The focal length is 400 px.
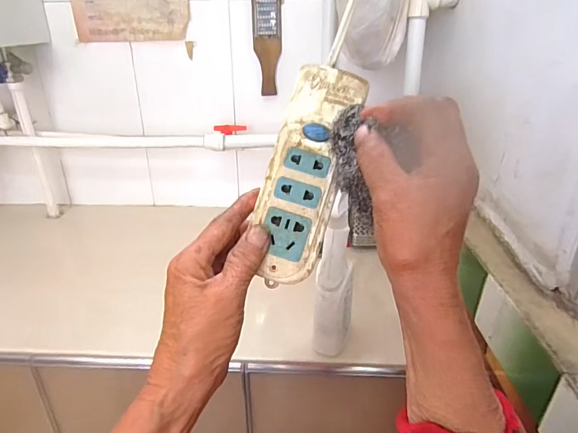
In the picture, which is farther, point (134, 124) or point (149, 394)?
point (134, 124)

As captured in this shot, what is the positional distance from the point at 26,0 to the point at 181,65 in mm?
363

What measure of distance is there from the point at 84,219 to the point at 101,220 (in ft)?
0.165

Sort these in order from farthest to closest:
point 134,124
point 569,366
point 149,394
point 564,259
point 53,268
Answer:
point 53,268, point 134,124, point 564,259, point 569,366, point 149,394

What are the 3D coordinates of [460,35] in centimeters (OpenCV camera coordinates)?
(30.6, -32.7, 71.5)

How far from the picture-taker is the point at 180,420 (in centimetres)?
23.9

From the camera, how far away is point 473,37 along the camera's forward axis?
0.655 m

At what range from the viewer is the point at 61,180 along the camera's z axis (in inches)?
43.39

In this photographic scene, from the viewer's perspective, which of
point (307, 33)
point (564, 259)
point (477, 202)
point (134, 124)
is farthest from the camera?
point (134, 124)

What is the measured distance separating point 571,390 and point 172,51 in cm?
97.9

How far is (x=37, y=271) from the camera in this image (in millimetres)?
1185

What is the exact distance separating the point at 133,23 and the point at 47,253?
29.26 inches

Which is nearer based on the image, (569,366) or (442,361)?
(442,361)

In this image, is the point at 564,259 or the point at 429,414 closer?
the point at 429,414

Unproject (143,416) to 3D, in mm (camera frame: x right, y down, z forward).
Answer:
(-84, 114, 229)

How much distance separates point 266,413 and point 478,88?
1.042 meters

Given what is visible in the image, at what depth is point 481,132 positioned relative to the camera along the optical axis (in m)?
0.645

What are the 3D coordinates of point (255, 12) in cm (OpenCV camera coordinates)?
(-7.8, -47.3, 89.8)

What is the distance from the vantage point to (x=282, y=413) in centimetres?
120.9

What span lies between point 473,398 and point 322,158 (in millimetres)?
177

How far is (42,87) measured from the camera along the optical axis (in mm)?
1001

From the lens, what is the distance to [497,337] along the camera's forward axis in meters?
0.487

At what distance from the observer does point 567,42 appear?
0.428 meters
